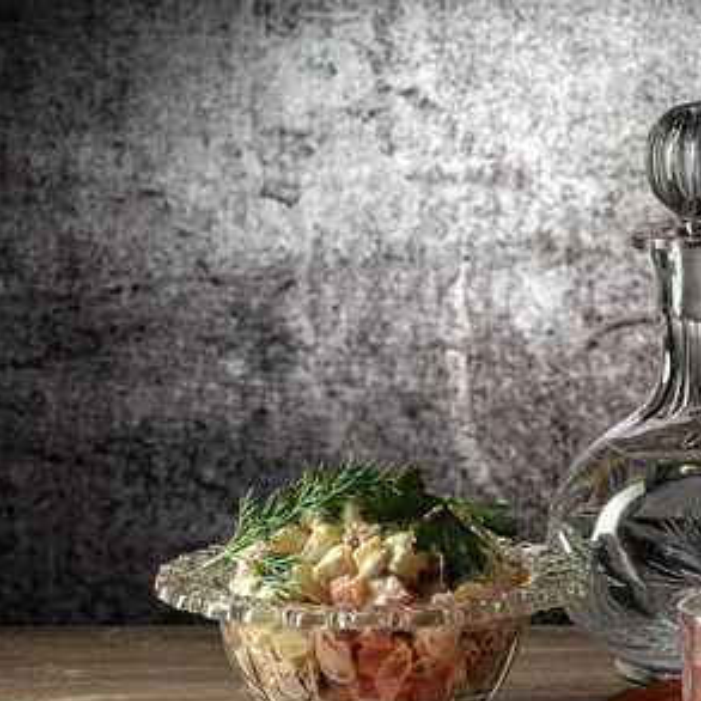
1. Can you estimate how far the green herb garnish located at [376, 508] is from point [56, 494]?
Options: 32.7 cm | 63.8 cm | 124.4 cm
32.7 cm
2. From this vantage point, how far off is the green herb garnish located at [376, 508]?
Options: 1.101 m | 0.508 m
1.101 m
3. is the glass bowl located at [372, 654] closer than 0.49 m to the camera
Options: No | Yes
No
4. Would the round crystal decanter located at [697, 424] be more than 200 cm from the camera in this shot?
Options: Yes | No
No
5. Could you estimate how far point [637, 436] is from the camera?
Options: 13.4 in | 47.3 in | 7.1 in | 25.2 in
47.3 in
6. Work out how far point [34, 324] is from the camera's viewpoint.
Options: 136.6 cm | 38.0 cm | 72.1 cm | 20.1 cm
136.6 cm
